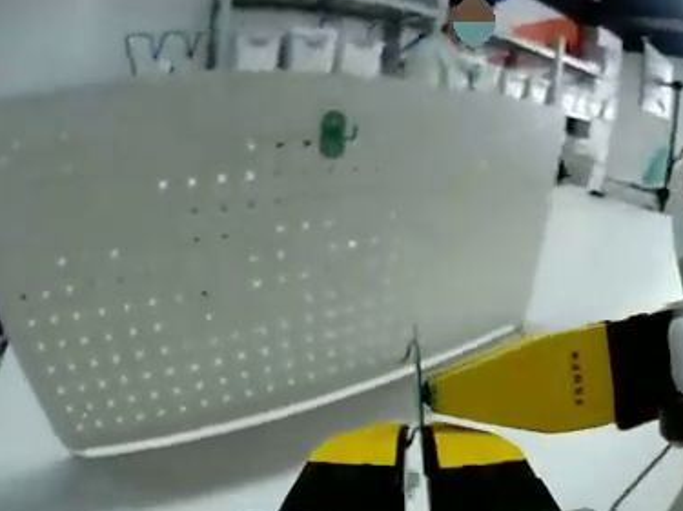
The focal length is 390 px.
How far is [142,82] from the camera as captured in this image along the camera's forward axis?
25.5cm

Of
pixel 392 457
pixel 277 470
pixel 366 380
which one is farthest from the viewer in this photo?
pixel 366 380

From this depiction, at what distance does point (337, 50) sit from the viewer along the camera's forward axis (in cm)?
212.2

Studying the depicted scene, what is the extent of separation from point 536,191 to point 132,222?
515 millimetres

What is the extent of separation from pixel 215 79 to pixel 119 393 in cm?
31.2

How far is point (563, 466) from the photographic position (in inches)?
13.16

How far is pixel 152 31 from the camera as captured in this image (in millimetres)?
2115

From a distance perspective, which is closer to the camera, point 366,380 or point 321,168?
point 321,168

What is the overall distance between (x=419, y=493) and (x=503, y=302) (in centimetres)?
34.1

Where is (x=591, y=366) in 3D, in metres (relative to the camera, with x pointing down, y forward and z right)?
(0.027, 0.074, 0.057)

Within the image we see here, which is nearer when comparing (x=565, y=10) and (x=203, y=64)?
(x=203, y=64)

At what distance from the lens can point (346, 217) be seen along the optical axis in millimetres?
384

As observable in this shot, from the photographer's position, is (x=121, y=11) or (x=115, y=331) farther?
(x=121, y=11)

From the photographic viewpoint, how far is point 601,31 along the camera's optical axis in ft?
11.04

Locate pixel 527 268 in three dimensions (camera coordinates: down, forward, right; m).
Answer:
(0.022, 0.566, 0.293)

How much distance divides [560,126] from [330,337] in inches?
17.63

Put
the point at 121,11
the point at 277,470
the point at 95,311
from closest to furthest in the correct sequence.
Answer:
the point at 95,311 < the point at 277,470 < the point at 121,11

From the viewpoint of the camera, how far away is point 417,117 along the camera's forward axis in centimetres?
37.7

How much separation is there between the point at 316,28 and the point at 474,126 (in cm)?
258.4

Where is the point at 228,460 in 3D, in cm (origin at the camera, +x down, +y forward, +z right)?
(22.1, 36.9, -13.1)

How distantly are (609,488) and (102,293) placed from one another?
53.9 centimetres

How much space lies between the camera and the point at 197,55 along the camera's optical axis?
2.32 meters

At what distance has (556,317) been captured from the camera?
0.63 metres
